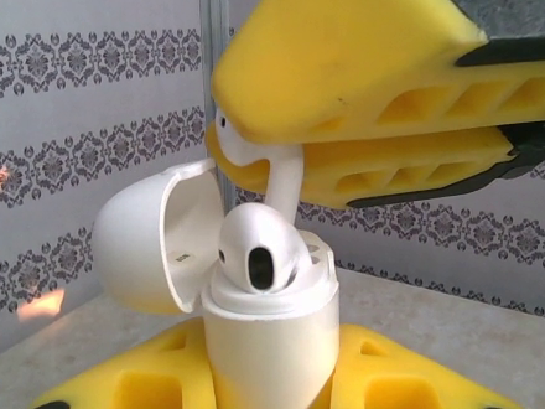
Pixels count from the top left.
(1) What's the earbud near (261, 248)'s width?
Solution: 1.2 cm
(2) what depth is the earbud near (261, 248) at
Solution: 6.8 cm
